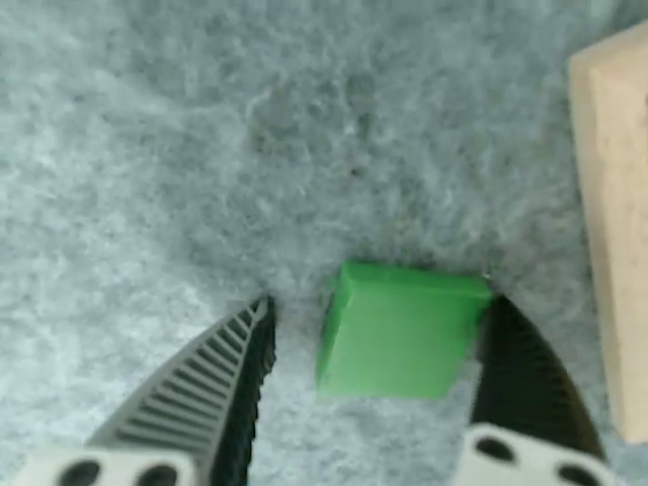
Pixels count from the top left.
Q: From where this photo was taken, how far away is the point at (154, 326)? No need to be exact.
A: 0.11 meters
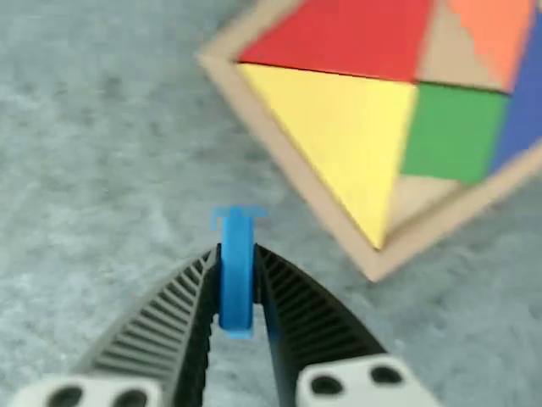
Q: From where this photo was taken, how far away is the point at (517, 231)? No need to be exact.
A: 0.16 meters
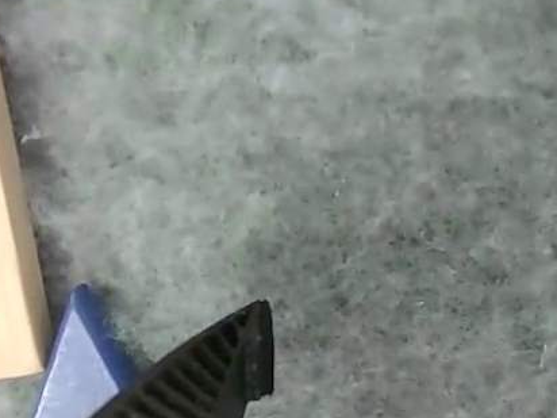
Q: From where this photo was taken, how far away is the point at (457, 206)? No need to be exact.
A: 0.13 meters
